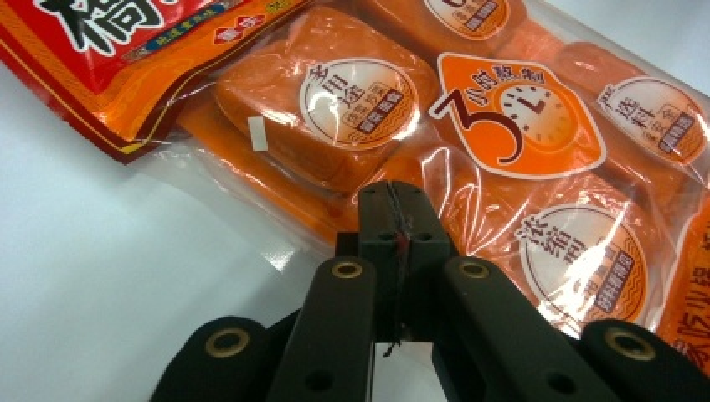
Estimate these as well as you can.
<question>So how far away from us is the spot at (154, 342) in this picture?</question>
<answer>About 9.6 cm.</answer>
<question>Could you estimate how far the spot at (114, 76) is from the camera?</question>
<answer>Estimated at 11.1 cm.</answer>
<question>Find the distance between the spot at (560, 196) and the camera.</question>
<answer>Looks like 9.4 cm.</answer>
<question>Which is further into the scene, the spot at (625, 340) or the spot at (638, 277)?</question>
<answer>The spot at (638, 277) sits farther back.</answer>
